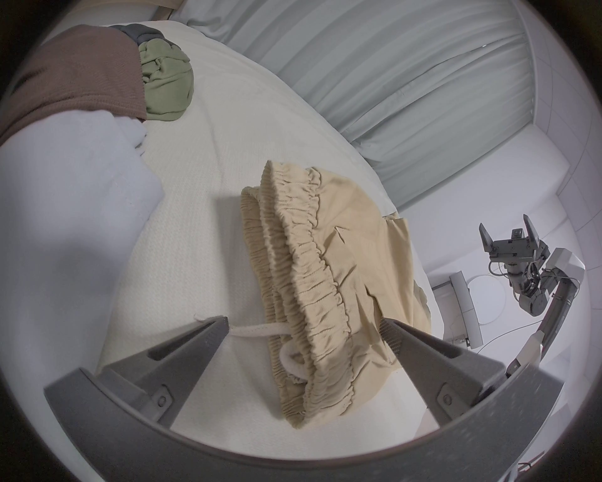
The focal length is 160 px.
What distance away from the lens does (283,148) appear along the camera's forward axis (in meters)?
0.22

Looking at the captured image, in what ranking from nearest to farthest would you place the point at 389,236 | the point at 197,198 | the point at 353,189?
the point at 197,198 < the point at 353,189 < the point at 389,236

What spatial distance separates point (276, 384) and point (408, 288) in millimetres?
248

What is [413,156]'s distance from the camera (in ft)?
4.09

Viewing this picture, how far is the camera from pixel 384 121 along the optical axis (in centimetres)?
103.1

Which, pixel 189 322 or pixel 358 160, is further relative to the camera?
pixel 358 160

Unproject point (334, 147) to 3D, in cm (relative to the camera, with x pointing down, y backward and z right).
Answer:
(-32.0, -50.2, 11.3)

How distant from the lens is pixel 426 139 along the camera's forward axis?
1.07 metres

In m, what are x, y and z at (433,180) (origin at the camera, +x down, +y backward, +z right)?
(-0.696, -1.487, 1.525)

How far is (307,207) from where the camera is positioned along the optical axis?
9.0cm

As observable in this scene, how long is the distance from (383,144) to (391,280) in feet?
4.62

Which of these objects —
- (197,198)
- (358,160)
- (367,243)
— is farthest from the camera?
(358,160)

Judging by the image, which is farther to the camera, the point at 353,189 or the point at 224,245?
the point at 353,189

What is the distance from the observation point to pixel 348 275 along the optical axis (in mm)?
89

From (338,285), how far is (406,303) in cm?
21.6

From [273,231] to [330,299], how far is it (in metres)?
0.04

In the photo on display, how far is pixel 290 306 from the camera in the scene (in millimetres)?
74

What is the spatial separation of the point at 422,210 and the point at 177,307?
231.4 cm

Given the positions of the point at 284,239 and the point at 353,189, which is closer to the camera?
the point at 284,239

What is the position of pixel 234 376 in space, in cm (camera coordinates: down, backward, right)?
(6.9, -6.5, -3.4)

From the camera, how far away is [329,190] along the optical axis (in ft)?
0.34

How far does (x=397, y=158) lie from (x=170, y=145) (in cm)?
170.3

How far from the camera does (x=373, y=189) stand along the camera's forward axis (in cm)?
65.9
